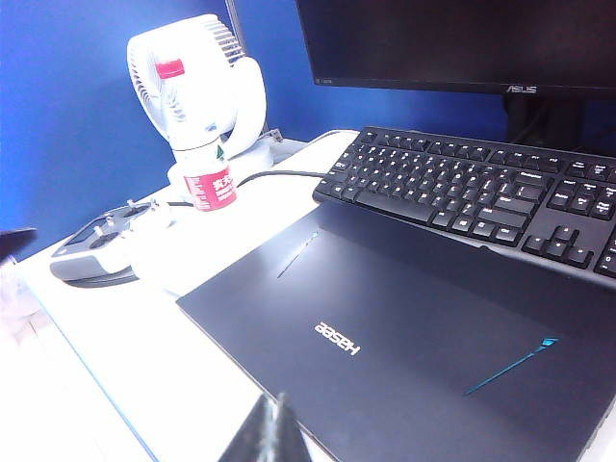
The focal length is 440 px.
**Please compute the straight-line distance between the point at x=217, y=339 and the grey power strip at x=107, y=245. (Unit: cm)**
About 32 centimeters, straight-line.

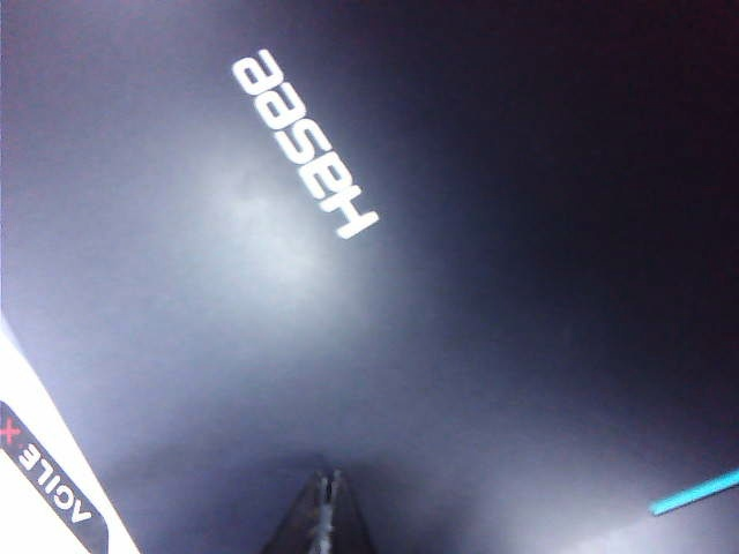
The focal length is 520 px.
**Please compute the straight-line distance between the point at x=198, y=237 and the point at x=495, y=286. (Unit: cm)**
About 13 centimeters, straight-line.

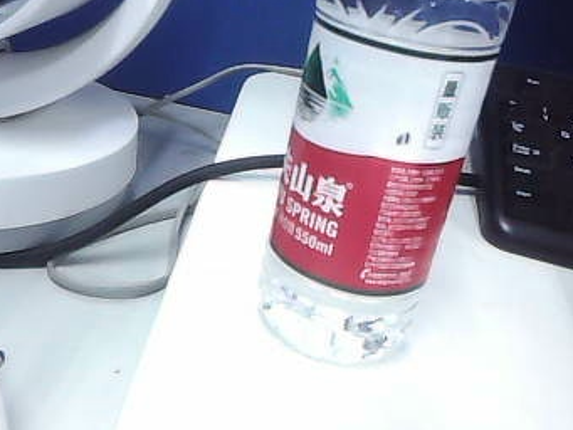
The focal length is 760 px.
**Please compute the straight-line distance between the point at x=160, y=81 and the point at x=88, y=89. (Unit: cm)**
About 15 centimeters, straight-line.

